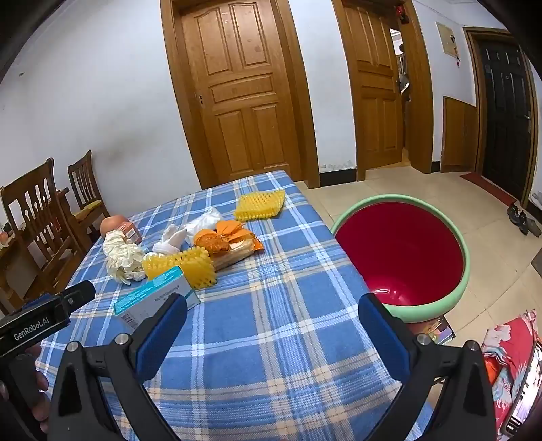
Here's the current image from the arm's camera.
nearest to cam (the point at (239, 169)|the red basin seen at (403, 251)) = The red basin seen at (403, 251)
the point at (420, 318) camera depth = 17.3 centimeters
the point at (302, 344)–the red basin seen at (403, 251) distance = 34.5 centimeters
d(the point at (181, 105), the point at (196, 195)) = 123.1 centimeters
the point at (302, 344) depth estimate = 15.9 centimeters
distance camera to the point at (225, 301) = 21.4 centimeters
